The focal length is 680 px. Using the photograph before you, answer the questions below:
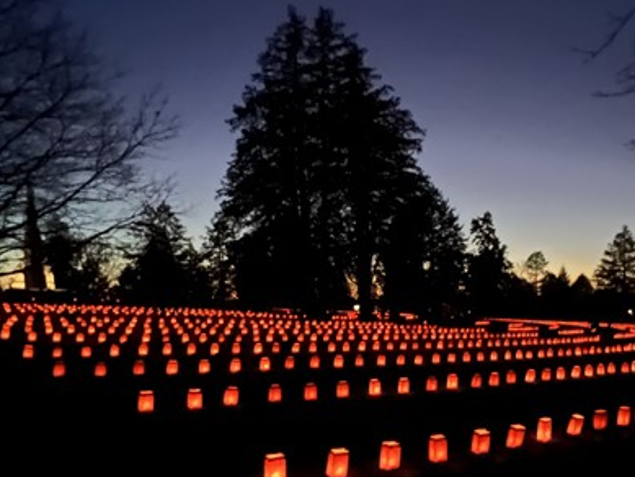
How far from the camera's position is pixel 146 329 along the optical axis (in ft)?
57.7

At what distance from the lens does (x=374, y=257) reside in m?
35.7

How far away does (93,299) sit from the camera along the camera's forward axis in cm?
3335

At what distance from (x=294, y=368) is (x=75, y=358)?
4393mm

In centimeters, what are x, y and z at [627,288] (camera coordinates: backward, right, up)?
(-5270, 2533, -383)

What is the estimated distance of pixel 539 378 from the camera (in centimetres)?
1343

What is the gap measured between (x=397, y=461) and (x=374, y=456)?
3.14 feet

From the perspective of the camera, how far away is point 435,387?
12312mm

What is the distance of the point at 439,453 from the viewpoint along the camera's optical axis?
7.52 metres

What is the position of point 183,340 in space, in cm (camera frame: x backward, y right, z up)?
(-1643, -315, -243)

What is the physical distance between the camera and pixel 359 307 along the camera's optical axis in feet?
109

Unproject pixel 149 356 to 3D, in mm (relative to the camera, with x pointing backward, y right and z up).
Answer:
(-14800, -3552, -2537)

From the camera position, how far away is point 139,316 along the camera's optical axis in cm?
2253

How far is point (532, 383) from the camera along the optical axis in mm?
13045

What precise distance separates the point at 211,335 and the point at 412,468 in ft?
38.6
